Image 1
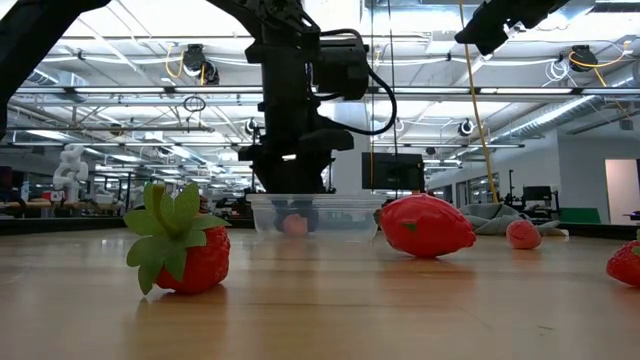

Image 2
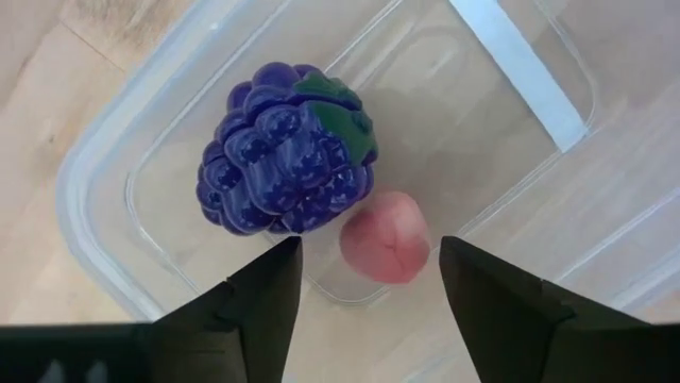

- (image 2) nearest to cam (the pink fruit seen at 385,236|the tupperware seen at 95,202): The pink fruit.
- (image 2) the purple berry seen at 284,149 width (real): 1.9 inches.
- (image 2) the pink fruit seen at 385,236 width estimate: 1.2 inches.
